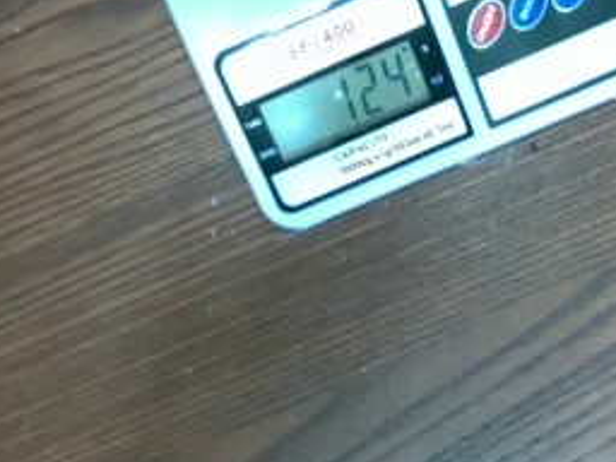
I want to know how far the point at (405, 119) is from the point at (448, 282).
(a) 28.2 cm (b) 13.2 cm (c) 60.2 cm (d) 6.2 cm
(d)
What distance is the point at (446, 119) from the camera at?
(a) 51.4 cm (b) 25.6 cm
(b)
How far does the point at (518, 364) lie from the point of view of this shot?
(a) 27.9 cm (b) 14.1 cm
(a)
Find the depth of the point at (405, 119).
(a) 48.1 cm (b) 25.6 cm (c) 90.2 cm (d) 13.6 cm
(b)
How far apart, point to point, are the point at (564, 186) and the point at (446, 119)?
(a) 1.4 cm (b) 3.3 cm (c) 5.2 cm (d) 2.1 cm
(c)
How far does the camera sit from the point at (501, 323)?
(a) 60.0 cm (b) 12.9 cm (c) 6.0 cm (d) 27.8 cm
(d)
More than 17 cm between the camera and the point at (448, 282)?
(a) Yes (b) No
(a)
